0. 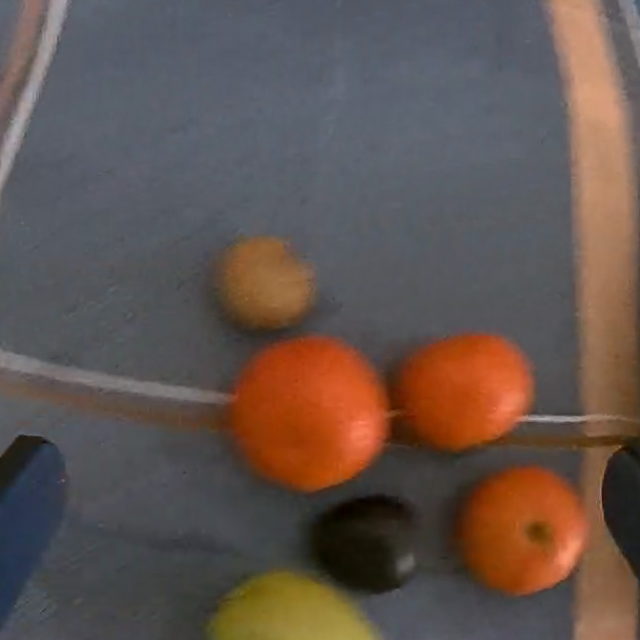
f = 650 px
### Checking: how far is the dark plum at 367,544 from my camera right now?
16 cm

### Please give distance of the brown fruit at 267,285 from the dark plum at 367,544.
7 cm

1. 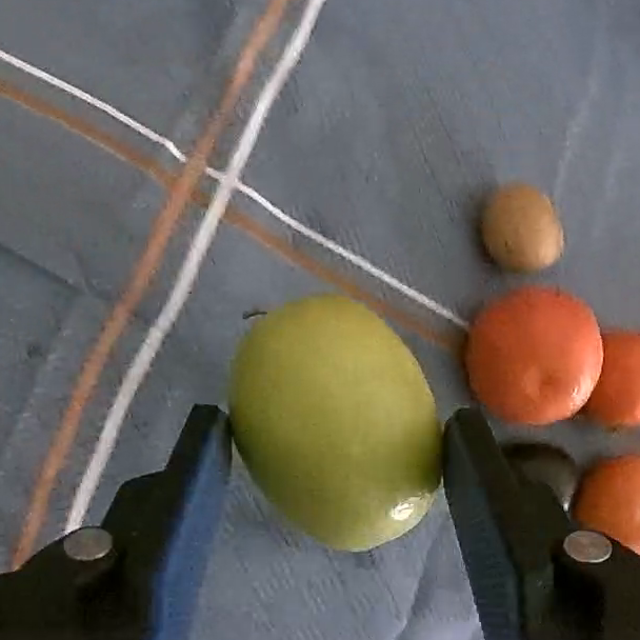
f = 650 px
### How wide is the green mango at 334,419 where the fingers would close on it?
4 cm

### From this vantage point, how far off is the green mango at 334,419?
11 cm

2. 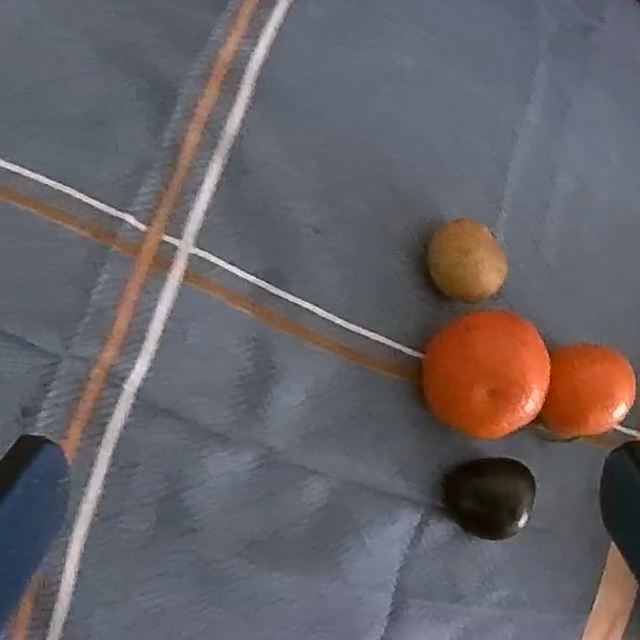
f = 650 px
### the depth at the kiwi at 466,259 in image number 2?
20 cm

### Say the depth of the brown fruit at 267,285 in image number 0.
17 cm

